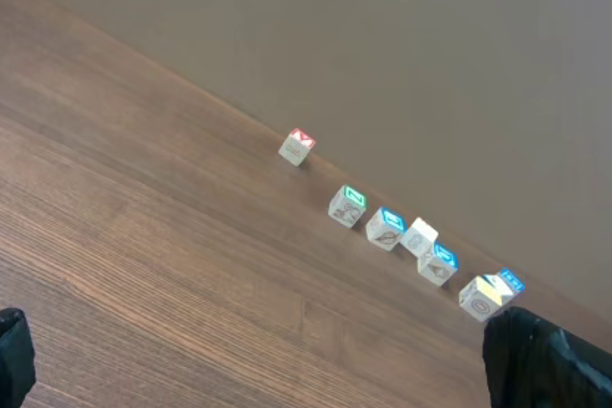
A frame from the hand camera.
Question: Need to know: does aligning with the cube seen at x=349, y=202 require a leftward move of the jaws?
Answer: No

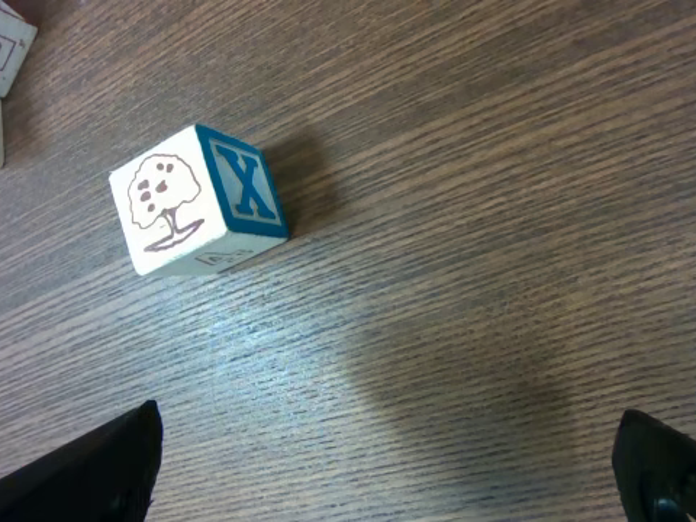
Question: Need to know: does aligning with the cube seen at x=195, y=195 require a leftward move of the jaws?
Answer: Yes

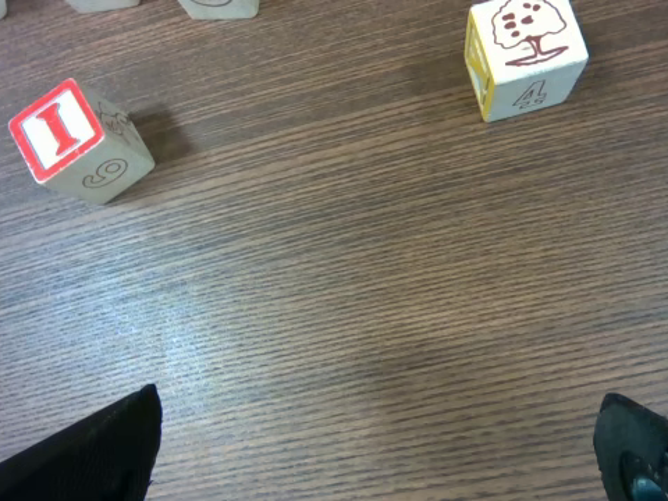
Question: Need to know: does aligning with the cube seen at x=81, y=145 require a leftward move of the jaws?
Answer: Yes

